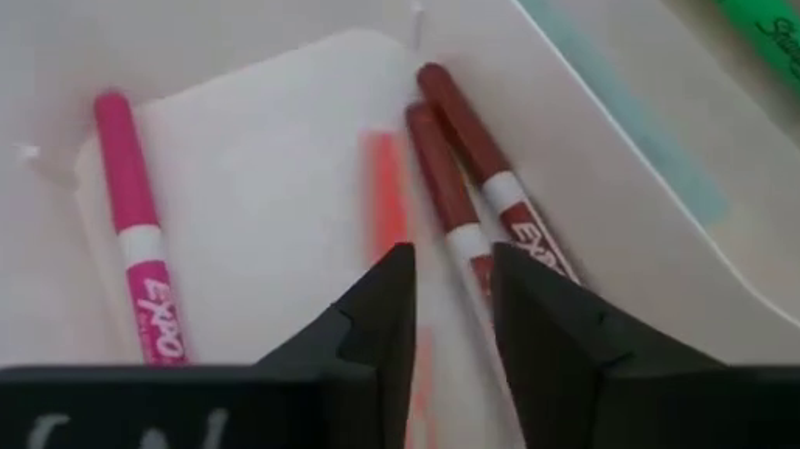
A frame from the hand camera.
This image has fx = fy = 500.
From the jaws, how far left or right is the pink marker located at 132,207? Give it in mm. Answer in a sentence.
The sideways correction needed to align the end effector with the pink marker located at 132,207 is 85 mm to the left.
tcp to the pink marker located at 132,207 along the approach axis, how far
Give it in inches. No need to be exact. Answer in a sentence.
Ignoring sideways offset, the pink marker located at 132,207 is ahead of the fingertips along the gripper's pointing direction by 1 in.
